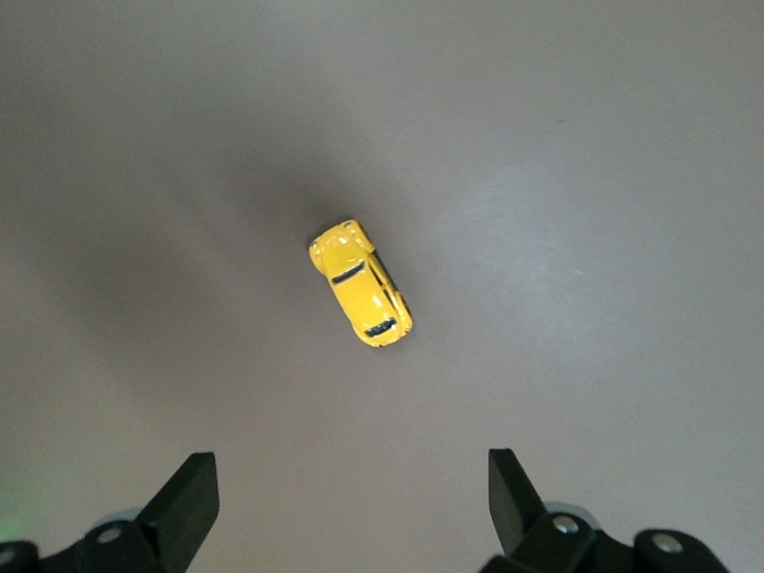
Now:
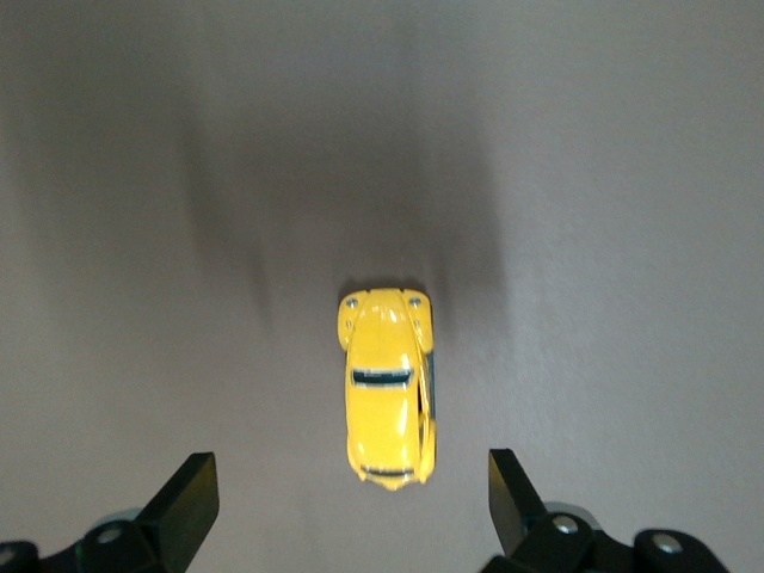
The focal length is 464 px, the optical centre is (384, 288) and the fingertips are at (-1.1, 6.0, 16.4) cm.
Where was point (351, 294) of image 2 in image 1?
[312, 241]
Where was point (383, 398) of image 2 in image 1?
[354, 283]
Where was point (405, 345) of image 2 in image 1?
[354, 252]
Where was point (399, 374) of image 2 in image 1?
[357, 266]
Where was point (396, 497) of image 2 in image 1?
[398, 347]
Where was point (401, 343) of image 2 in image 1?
[351, 251]
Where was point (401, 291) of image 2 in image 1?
[339, 225]
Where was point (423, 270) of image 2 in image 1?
[348, 207]
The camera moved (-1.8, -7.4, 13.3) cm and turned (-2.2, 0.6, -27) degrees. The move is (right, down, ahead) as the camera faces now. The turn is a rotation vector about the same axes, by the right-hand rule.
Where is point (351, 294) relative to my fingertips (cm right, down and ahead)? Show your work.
Same point in image 1: (312, 241)
Lens distortion: small
Corrected for the turn = (312, 241) rotated by (2.2, -0.6, 27) degrees = (340, 195)
Shift in y = 195 − 294 = -99 px
Pixels from centre = 195 − 288 = -93 px
Depth = (focal length × move down − pixels from centre × move ahead) ÷ shift = (464 × (-7.4) − (-93) × 13.3) ÷ (-99) = (-3433.6 − (-1236.9)) ÷ (-99) = -2196.7 ÷ (-99) = 22.2 cm
Right of the camera = (x − centre x) × depth ÷ focal length = (351 − 384) × 22.2 ÷ 464 = -1.6 cm
Down from the camera = (y − centre y) × depth ÷ focal length = (294 − 288) × 22.2 ÷ 464 = 0.3 cm
From the fingertips = (right, down, depth) − fingertips = (-1.6, 0.3, 22.2) − (-1.1, 6.0, 16.4) = (-0.5, -5.7, 5.8) cm
Between the fingers? no
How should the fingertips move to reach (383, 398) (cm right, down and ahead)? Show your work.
Same point in image 1: (354, 283)
Lens distortion: small
Corrected for the turn = (354, 283) rotated by (2.2, -0.6, 27) degrees = (359, 252)
Shift in y = 252 − 398 = -146 px
Pixels from centre = 252 − 288 = -36 px
Depth = (focal length × move down − pixels from centre × move ahead) ÷ shift = (464 × (-7.4) − (-36) × 13.3) ÷ (-146) = (-3433.6 − (-478.8)) ÷ (-146) = -2954.8 ÷ (-146) = 20.2 cm
Right of the camera = (x − centre x) × depth ÷ focal length = (383 − 384) × 20.2 ÷ 464 = 0.0 cm
Down from the camera = (y − centre y) × depth ÷ focal length = (398 − 288) × 20.2 ÷ 464 = 4.8 cm
From the fingertips = (right, down, depth) − fingertips = (0.0, 4.8, 20.2) − (-1.1, 6.0, 16.4) = (1.1, -1.2, 3.8) cm
Between the fingers? no
